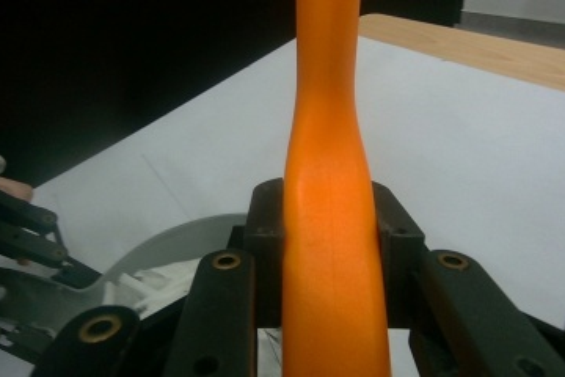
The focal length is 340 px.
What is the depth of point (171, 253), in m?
0.224
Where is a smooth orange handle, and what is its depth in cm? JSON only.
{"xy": [333, 305], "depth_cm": 7.1}
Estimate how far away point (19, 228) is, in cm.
19.7
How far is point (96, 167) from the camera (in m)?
0.359
